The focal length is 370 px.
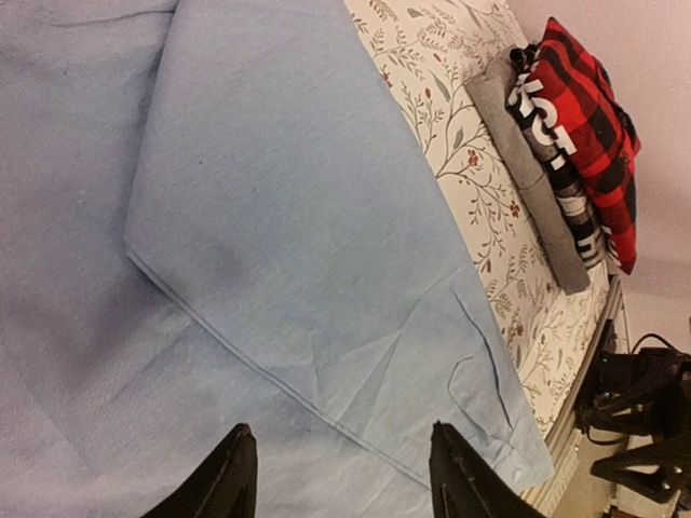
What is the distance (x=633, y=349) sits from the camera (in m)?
0.566

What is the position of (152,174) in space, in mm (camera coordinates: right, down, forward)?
(-86, -36, 149)

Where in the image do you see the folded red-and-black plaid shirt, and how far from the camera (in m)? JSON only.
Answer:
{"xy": [590, 119], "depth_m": 0.279}

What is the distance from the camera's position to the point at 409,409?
22.0 centimetres

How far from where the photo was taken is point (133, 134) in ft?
0.481

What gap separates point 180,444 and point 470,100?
344mm

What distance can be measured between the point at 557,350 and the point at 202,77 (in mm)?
429

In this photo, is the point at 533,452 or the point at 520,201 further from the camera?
the point at 520,201

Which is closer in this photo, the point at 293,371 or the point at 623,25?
the point at 293,371

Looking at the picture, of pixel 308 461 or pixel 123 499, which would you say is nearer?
pixel 123 499

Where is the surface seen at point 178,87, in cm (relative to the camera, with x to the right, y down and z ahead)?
(-7.8, -8.0, 15.3)

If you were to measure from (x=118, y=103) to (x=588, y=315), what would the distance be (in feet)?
1.879

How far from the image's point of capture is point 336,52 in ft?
0.683

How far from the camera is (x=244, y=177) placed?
176mm

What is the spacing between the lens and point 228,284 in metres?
0.169

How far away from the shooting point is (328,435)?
0.188 m

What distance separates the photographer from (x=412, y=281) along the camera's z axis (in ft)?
0.770

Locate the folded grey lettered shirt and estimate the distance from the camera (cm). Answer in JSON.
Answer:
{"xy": [540, 151], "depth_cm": 31.1}

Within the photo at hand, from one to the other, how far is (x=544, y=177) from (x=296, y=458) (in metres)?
0.326
